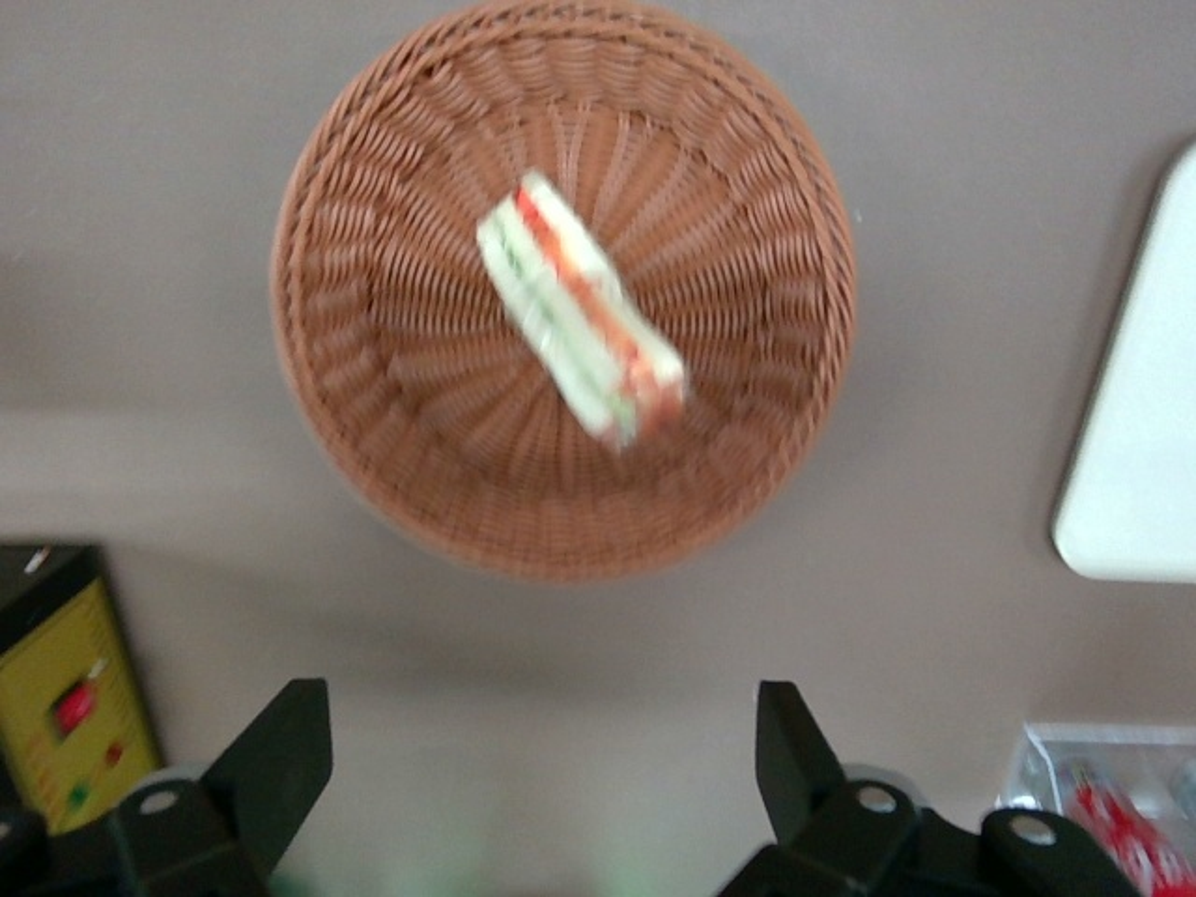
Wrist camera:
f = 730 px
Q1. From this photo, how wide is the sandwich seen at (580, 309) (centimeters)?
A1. I'd estimate 5.1 cm.

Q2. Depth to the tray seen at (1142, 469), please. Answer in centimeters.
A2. Close to 44.4 cm.

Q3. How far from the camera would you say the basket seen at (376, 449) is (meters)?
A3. It's roughly 0.406 m from the lens.

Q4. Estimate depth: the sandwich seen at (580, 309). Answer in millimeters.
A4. The depth is 321 mm.

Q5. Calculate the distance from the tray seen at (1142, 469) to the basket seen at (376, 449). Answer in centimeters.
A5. I'd say 46.2 cm.

